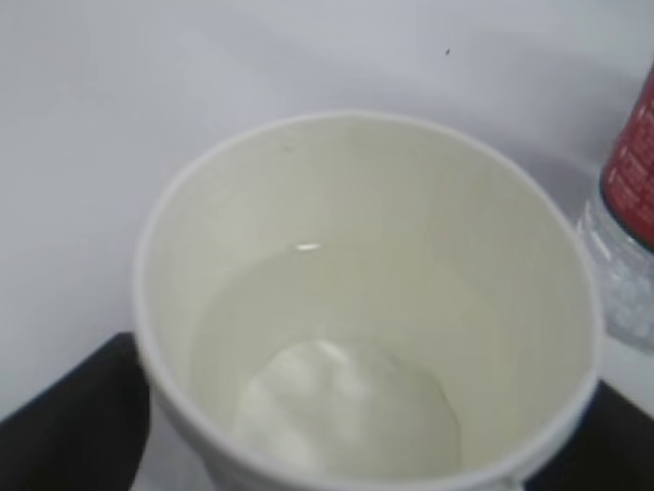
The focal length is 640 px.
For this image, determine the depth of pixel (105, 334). 17.0 cm
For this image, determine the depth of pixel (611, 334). 18.1 cm
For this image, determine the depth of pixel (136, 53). 27.1 cm
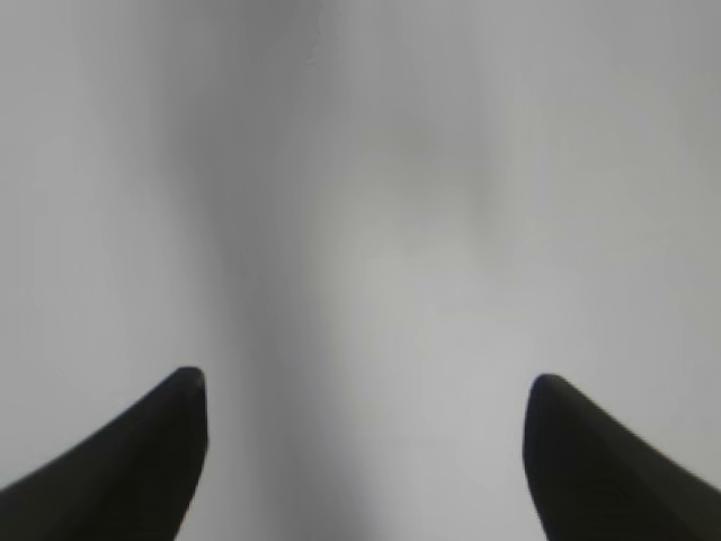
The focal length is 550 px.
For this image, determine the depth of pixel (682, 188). 23.1 cm
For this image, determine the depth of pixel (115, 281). 26.1 cm
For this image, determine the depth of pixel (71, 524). 6.7 cm
